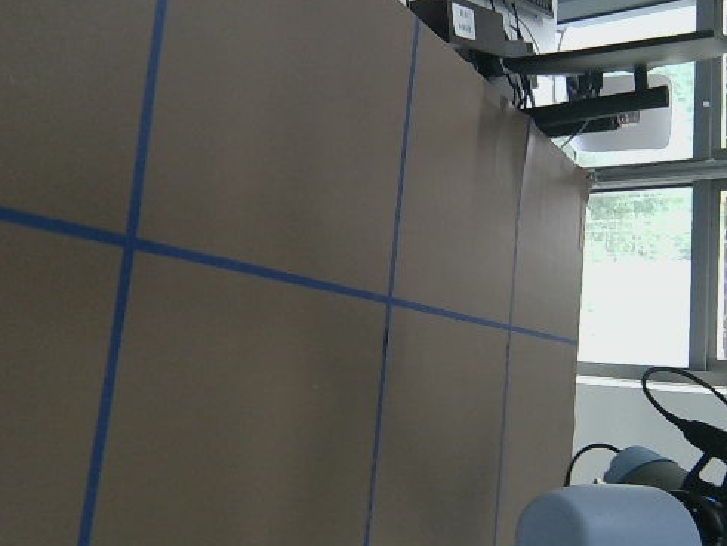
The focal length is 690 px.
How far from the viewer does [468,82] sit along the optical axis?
37.13 inches

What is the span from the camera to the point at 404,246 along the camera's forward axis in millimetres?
836

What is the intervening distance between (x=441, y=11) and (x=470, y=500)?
29.10 inches

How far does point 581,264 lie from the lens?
4.244ft

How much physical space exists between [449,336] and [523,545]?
0.399m

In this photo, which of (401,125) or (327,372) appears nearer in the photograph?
(327,372)

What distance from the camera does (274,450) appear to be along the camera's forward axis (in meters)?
0.666

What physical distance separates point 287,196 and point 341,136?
109 millimetres

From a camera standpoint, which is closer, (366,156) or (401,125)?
(366,156)

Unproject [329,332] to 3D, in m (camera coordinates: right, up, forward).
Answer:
(-0.036, -0.063, 0.731)

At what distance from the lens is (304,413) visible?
0.701 meters

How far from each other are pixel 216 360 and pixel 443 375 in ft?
1.248

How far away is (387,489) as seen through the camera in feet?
2.649

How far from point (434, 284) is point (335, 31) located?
33.3 cm

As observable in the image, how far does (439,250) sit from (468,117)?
0.651ft

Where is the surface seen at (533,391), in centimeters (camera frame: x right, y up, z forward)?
(28.1, -19.6, 111.9)

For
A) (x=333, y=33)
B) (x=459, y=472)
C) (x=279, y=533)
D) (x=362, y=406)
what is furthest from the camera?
(x=459, y=472)

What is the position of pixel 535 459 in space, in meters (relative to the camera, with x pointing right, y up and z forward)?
(0.287, -0.312, 1.131)

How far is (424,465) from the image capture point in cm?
86.4

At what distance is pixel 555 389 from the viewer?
1197mm

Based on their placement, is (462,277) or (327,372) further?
(462,277)

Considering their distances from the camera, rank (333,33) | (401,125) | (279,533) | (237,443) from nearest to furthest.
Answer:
1. (237,443)
2. (279,533)
3. (333,33)
4. (401,125)

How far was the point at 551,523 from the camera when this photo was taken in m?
0.496
